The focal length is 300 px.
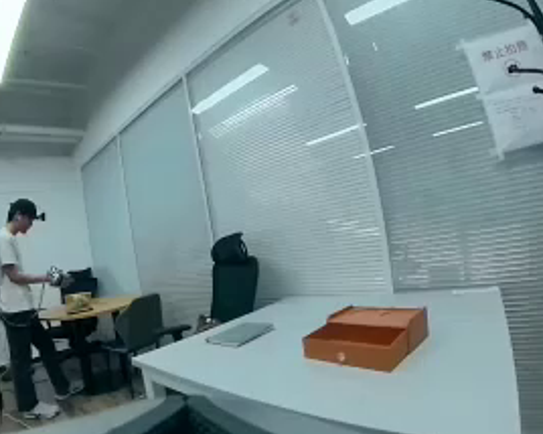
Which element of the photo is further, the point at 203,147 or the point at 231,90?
the point at 203,147

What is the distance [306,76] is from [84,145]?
2.940 m

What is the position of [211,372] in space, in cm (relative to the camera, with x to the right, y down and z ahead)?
(-14.3, 41.2, 74.2)

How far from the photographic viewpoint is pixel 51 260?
2.909m

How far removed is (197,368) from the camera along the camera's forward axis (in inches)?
30.71

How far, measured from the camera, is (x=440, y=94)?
126.7cm

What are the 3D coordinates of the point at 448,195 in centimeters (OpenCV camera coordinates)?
(74.8, -9.5, 127.9)

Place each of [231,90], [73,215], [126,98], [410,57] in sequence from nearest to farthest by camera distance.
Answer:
[410,57], [231,90], [126,98], [73,215]

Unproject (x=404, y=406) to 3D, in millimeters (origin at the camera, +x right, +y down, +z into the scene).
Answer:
(253, 326, 495)

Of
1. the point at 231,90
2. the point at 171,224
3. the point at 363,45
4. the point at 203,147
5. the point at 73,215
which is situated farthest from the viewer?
the point at 73,215

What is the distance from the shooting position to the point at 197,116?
6.855 feet

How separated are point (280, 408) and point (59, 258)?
11.460 feet

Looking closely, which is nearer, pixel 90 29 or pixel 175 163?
pixel 175 163

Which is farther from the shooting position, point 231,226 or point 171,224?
point 171,224

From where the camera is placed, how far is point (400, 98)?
136.6 centimetres

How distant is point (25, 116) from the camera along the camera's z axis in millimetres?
2878

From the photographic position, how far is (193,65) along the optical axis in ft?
6.757

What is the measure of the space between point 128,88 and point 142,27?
58.9 cm

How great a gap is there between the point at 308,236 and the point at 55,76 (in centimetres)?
379.9

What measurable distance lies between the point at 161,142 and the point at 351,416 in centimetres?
231.8

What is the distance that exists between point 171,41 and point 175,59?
0.605 feet

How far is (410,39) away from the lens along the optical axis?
1309 millimetres

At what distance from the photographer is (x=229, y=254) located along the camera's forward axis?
1697mm
